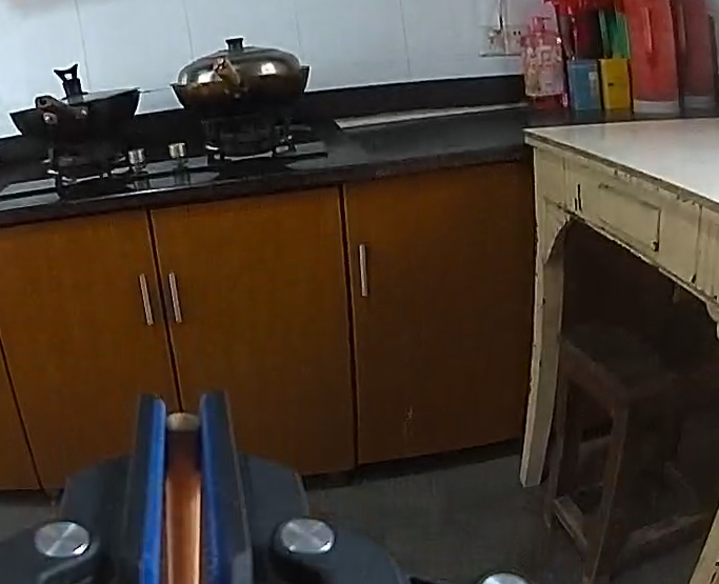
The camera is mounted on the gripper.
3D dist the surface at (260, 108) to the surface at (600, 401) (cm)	91
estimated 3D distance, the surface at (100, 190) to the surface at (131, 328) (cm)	29
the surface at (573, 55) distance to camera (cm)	165
